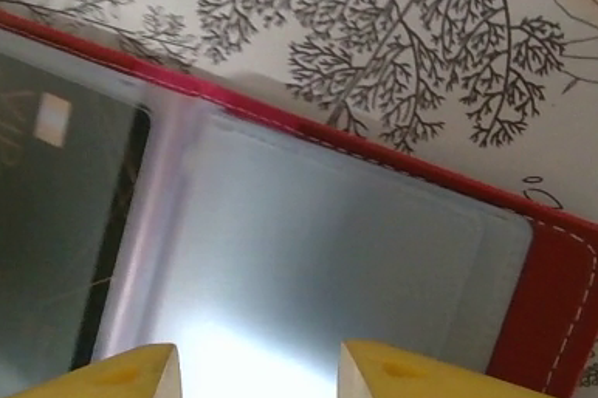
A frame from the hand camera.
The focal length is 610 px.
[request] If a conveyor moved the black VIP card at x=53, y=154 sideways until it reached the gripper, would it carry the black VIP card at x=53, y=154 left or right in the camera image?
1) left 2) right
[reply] 2) right
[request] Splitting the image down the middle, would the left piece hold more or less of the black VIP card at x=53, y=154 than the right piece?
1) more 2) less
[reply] 1) more
